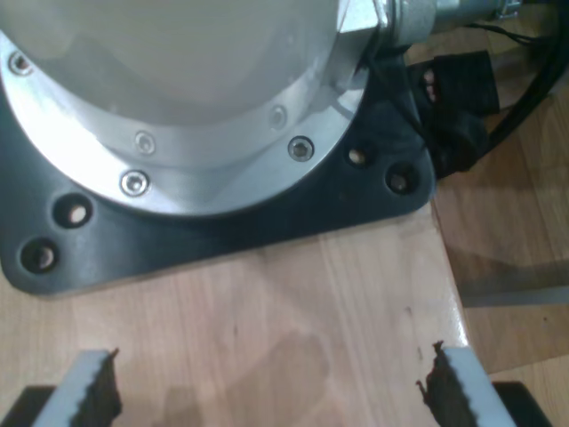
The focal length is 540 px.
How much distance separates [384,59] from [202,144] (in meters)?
0.060

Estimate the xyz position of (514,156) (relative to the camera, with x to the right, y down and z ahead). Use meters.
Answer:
(0.432, -0.116, 1.032)

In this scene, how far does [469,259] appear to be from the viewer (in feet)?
3.264

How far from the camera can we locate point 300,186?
6.75 inches

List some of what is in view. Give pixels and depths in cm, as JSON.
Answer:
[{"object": "black base plate", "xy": [223, 231], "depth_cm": 16.6}]

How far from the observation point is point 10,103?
17.0 cm

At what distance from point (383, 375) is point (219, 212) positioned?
79mm

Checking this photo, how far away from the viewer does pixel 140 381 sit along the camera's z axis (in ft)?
0.583

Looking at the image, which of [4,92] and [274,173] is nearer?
[274,173]

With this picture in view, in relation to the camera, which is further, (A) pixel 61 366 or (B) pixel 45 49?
(A) pixel 61 366

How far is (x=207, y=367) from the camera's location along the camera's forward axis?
18.0 centimetres

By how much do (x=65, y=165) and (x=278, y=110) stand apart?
87 mm

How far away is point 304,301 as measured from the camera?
186mm

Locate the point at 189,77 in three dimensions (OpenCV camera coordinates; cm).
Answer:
(-1.5, -2.2, 8.6)

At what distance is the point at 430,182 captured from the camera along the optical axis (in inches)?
7.57

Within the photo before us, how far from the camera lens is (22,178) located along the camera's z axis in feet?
0.592

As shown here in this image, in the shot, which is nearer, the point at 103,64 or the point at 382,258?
the point at 103,64

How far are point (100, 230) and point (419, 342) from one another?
11.4cm
